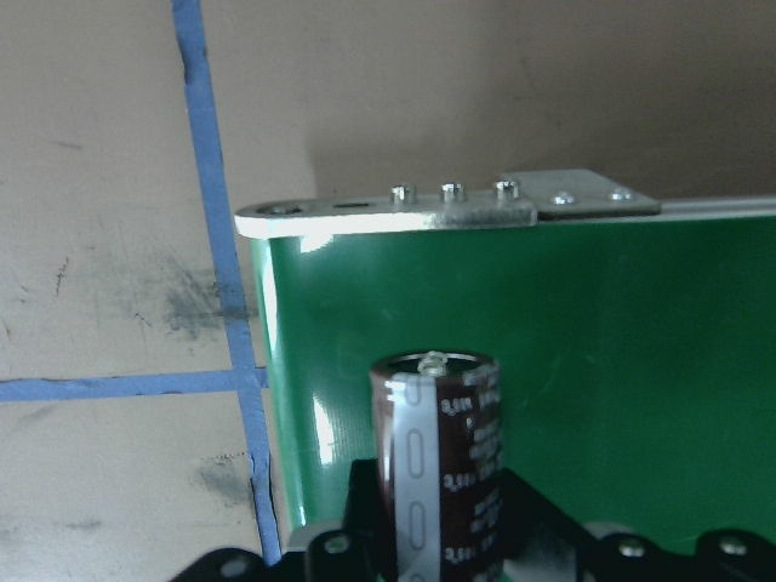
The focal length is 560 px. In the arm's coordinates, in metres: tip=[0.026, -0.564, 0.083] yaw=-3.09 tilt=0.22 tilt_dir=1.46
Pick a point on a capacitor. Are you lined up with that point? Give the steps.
Capacitor: pixel (434, 399)
Spot straight below the gripper: (427, 363)
Error right in the image ≈ -0.002 m
Error up in the image ≈ 0.047 m, after correcting for the viewing angle (in raw pixels, the point is below the landing spot)
Image right, in the arm's axes = (cos(yaw), sin(yaw)) = (cos(-3.09), sin(-3.09)) = (-0.999, -0.052)
Image up, in the arm's axes = (-sin(yaw), cos(yaw)) = (0.052, -0.999)
Move = error right × image right + error up × image up = -0.002 × (-0.999, -0.052) + 0.047 × (0.052, -0.999) = (0.004, -0.047) m
New position = tip + move = (0.026, -0.564) + (0.004, -0.047) = (0.030, -0.611) m
Length of the move = √(0.004² + (-0.047)²) = 0.047 m
Lined up (within 0.02 m)? 0.047 ≥ 0.02, so no
